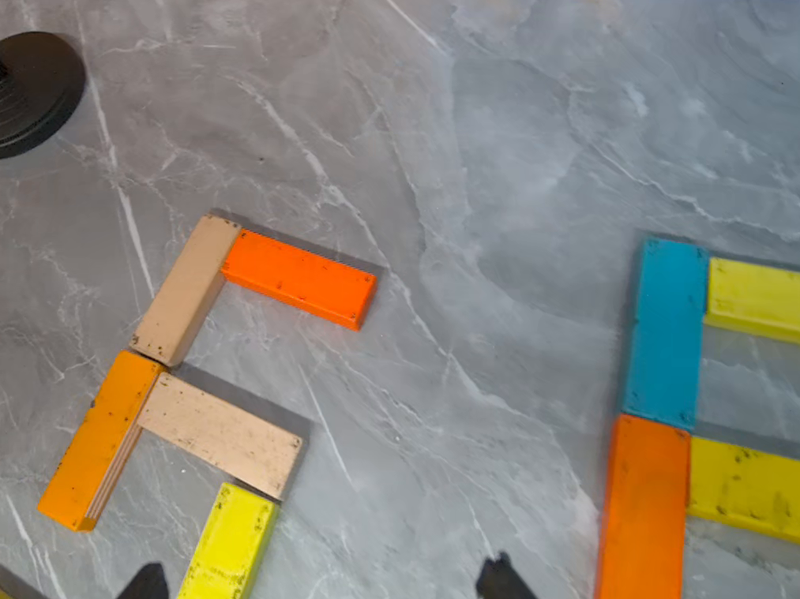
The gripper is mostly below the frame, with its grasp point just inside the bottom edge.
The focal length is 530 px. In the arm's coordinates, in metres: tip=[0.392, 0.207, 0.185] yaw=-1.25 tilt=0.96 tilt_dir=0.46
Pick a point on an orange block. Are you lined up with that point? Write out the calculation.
Orange block: pixel (287, 273)
Where the gripper would land if it went straight down: (397, 590)
Error right in the image ≈ -0.055 m
Error up in the image ≈ 0.150 m
Image right, in the arm's axes = (cos(yaw), sin(yaw)) = (cos(-1.25), sin(-1.25)) = (0.315, -0.949)
Image up, in the arm's axes = (-sin(yaw), cos(yaw)) = (0.949, 0.315)
Move = error right × image right + error up × image up = -0.055 × (0.315, -0.949) + 0.150 × (0.949, 0.315) = (0.125, 0.099) m
New position = tip + move = (0.392, 0.207) + (0.125, 0.099) = (0.517, 0.306) m
Distance to move = √(0.125² + 0.099²) = 0.159 m
Lined up (within 0.02 m)? 0.159 ≥ 0.02, so no
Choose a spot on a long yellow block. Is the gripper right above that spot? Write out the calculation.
Long yellow block: pixel (234, 536)
Where the gripper would land if it went straight down: (397, 590)
Error right in the image ≈ -0.074 m
Error up in the image ≈ 0.020 m
Image right, in the arm's axes = (cos(yaw), sin(yaw)) = (cos(-1.25), sin(-1.25)) = (0.315, -0.949)
Image up, in the arm's axes = (-sin(yaw), cos(yaw)) = (0.949, 0.315)
Move = error right × image right + error up × image up = -0.074 × (0.315, -0.949) + 0.020 × (0.949, 0.315) = (-0.004, 0.077) m
New position = tip + move = (0.392, 0.207) + (-0.004, 0.077) = (0.388, 0.284) m
Distance to move = √((-0.004)² + 0.077²) = 0.077 m
Lined up (within 0.02 m)? 0.077 ≥ 0.02, so no
